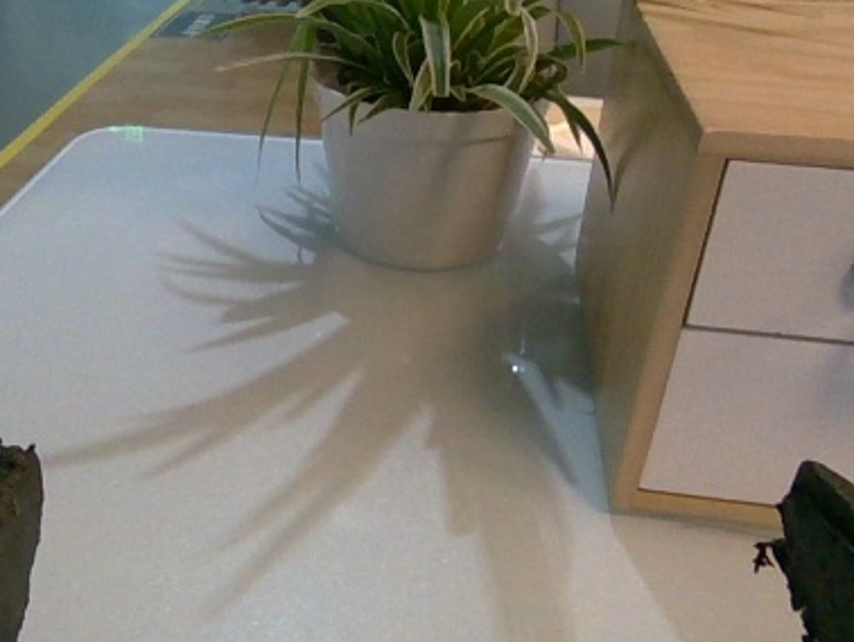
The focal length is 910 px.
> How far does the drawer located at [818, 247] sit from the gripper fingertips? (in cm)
32.7
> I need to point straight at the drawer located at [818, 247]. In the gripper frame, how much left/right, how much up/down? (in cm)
right 19.3 and down 9.5
